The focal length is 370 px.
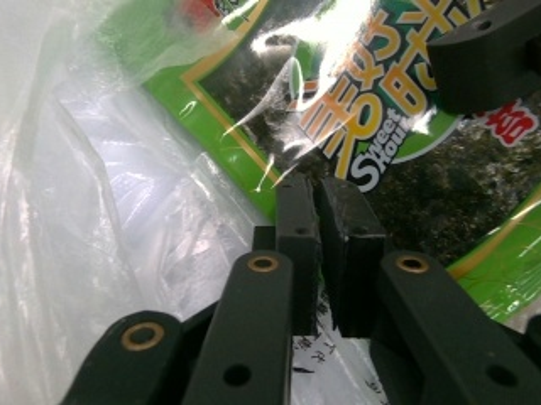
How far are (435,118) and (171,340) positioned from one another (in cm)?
11.2

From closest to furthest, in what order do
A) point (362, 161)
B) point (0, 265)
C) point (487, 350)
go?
1. point (487, 350)
2. point (0, 265)
3. point (362, 161)

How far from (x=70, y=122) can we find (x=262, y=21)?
0.235 feet

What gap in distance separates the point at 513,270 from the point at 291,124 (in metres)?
0.087

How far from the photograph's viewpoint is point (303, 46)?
128 millimetres

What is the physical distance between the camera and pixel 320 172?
0.391ft

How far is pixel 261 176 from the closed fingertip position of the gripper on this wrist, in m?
0.019

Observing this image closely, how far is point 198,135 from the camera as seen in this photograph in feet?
0.405

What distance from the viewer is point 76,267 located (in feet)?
0.335

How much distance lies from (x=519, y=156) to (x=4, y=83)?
0.165m

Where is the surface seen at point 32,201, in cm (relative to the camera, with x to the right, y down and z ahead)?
(-6.5, 0.0, 10.2)

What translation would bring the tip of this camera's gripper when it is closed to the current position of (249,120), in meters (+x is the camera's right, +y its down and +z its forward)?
(-0.019, -0.030, 0.015)

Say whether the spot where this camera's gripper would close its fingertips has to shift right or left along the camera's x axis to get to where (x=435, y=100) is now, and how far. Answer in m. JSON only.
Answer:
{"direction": "right", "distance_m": 0.045}

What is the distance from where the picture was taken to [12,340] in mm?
92

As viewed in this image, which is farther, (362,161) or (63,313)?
(362,161)

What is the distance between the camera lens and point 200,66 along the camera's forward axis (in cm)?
12.6

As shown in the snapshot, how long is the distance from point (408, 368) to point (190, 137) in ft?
0.307

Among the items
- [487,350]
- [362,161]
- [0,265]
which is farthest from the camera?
[362,161]

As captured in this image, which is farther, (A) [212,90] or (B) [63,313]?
(A) [212,90]

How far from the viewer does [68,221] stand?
10.4 cm

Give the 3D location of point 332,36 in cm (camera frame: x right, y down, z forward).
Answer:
(2.2, -5.8, 12.7)

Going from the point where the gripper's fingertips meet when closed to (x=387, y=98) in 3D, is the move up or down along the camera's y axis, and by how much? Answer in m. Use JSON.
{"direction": "up", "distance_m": 0.038}

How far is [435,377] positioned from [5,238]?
104 mm

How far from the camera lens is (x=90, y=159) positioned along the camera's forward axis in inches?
4.34

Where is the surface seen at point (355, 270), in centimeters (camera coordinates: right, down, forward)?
(1.8, 1.4, 7.6)

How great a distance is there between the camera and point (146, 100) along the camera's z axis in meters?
0.123

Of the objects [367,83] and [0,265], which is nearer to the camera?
[0,265]
